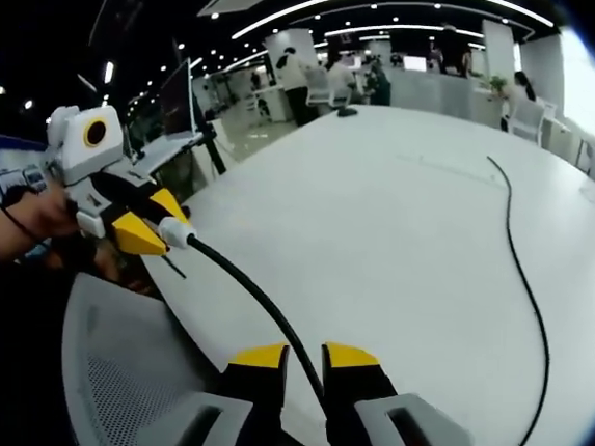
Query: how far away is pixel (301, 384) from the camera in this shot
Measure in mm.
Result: roughly 184 mm
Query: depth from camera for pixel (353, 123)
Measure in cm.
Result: roughly 79.5 cm
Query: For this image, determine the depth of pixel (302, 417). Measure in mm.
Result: roughly 155 mm
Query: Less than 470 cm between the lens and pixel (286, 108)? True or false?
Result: true
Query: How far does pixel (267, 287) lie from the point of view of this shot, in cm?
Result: roughly 29.5 cm
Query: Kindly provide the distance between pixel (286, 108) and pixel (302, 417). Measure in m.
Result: roughly 4.277 m
